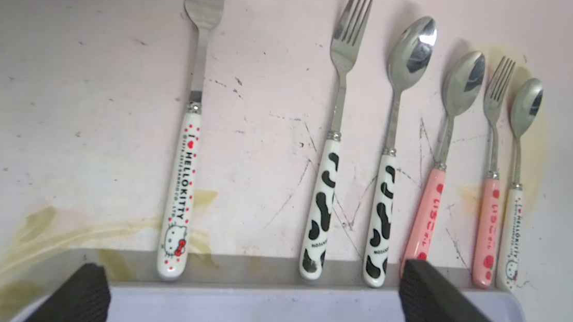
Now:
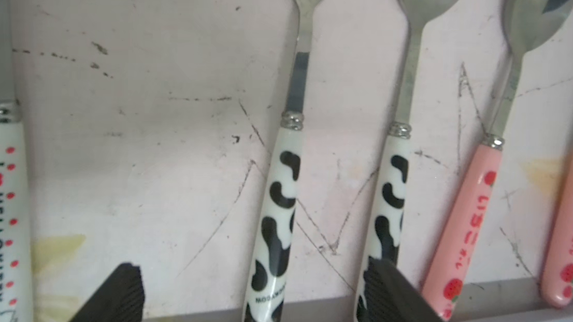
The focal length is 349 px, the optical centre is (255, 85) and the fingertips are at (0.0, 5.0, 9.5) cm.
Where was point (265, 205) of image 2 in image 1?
[318, 185]
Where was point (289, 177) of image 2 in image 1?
[333, 168]
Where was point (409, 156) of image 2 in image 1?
[395, 167]
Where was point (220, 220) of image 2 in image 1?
[289, 195]
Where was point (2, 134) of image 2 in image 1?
[195, 119]
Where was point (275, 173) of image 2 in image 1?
[325, 165]
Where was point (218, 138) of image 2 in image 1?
[292, 143]
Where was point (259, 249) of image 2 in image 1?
[314, 213]
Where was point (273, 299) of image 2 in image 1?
[321, 246]
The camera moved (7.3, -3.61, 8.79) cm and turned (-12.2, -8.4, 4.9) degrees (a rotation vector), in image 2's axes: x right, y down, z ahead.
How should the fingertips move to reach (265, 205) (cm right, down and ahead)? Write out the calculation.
In image 1: (318, 185)
Lens distortion: small
Corrected for the turn = (318, 185) rotated by (12.2, 8.4, -4.9) degrees = (375, 103)
Shift in x = 375 - 265 = 110 px
Pixels from centre = 375 - 255 = 120 px
Depth = (focal length * move right - pixels from centre * move ahead) / shift = (349 * 7.3 - 120 * 8.79) / 110 = (2547.7 - 1054.8) / 110 = 1492.9 / 110 = 13.6 cm
Right of the camera: about 0.4 cm
Down from the camera: about 4.4 cm
Offset = (right, down, depth) - fingertips = (0.4, 4.4, 13.6) - (0.0, 5.0, 9.5) = (0.4, -0.6, 4.1) cm
Is that point where the fingertips would close? no
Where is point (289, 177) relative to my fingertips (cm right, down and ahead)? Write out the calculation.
In image 1: (333, 168)
Lens distortion: small
Corrected for the turn = (333, 168) rotated by (12.2, 8.4, -4.9) degrees = (390, 85)
Shift in x = 390 - 289 = 101 px
Pixels from centre = 390 - 255 = 135 px
Depth = (focal length * move right - pixels from centre * move ahead) / shift = (349 * 7.3 - 135 * 8.79) / 101 = (2547.7 - 1186.65) / 101 = 1361.05 / 101 = 13.5 cm
Right of the camera: about 1.3 cm
Down from the camera: about 3.3 cm
Offset = (right, down, depth) - fingertips = (1.3, 3.3, 13.5) - (0.0, 5.0, 9.5) = (1.3, -1.7, 4.0) cm
Is that point where the fingertips would close? no
